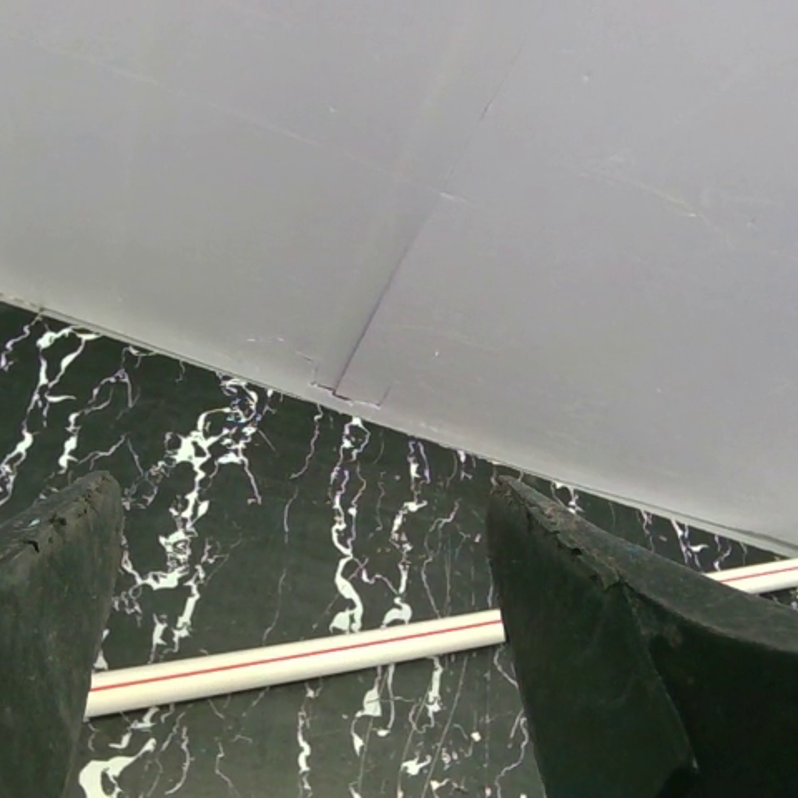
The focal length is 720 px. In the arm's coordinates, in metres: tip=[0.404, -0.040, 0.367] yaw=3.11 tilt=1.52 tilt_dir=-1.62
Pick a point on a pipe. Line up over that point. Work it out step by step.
Pipe: pixel (167, 682)
Going straight down, the gripper lands at: (142, 784)
Offset right in the picture ≈ 0.005 m
Offset up in the picture ≈ 0.055 m
Picture right, in the arm's axes = (cos(yaw), sin(yaw)) = (cos(3.11), sin(3.11)) = (-1.000, 0.032)
Picture up, in the arm's axes = (-sin(yaw), cos(yaw)) = (-0.032, -1.000)
Move = offset right × picture right + offset up × picture up = 0.005 × (-1.000, 0.032) + 0.055 × (-0.032, -1.000) = (-0.007, -0.055) m
Target = tip + move = (0.404, -0.040) + (-0.007, -0.055) = (0.397, -0.095) m
Distance to move = √((-0.007)² + (-0.055)²) = 0.055 m
Already lined up (within 0.02 m)? 0.055 ≥ 0.02, so no
